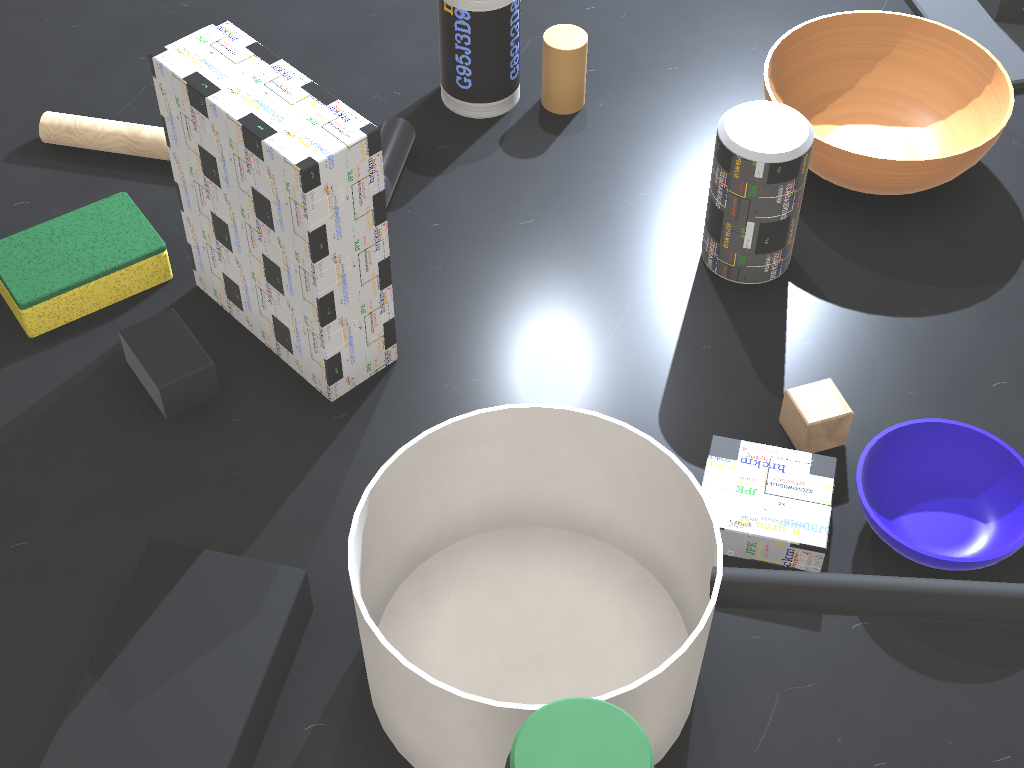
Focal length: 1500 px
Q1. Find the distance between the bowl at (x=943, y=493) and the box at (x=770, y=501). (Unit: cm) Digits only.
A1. 12.1

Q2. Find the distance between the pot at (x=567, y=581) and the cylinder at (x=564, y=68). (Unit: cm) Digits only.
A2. 46.5

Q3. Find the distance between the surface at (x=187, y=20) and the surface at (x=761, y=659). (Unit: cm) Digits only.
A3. 77.7

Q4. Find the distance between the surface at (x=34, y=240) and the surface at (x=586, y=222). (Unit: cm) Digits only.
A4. 40.5

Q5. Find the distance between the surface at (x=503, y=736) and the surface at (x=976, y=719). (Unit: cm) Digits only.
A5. 29.0

